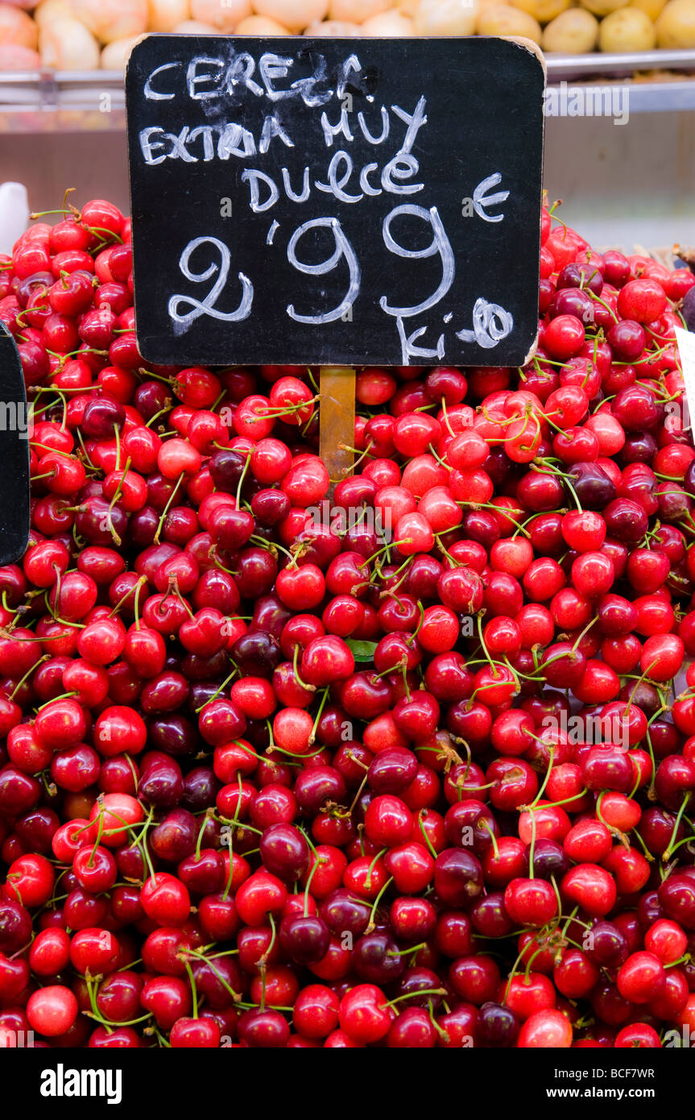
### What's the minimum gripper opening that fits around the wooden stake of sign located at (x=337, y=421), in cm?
1.8 cm wide.

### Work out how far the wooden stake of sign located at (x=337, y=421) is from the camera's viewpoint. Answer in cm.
About 68.4 cm from the camera.

